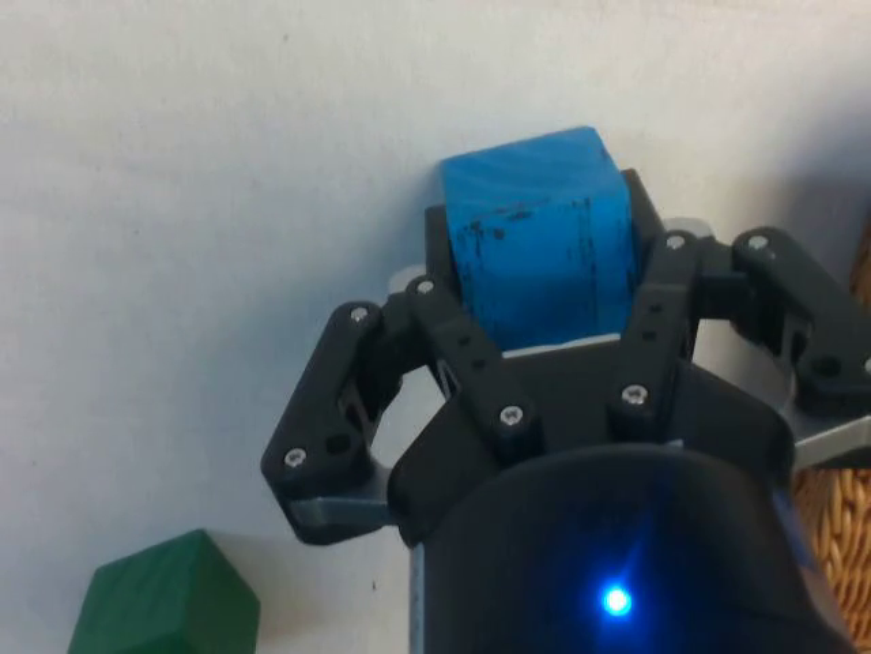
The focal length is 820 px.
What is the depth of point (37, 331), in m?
0.282
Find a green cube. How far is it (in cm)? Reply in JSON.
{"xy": [173, 598], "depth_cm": 30.8}
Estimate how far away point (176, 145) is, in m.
0.253
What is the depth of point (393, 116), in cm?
25.4
